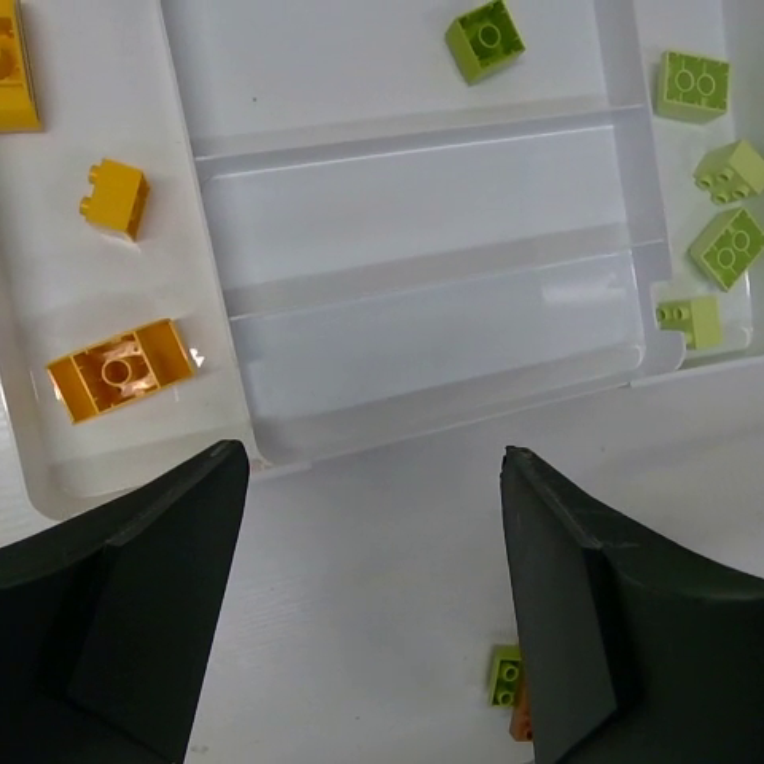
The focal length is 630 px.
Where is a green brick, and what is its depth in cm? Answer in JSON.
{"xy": [694, 83], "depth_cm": 39.1}
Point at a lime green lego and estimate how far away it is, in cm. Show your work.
Location: (484, 43)
Opposite edges: (454, 55), (515, 27)
Size in pixels = √((515 − 454)² + (55 − 27)²) = 67 px
Physical size ≈ 3.7 cm
Depth = focal length × physical size / size in pixels = 630 × 3.7 / 67 = 34.8 cm
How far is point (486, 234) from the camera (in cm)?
37.8
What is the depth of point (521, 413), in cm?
39.6
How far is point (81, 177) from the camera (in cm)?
32.2
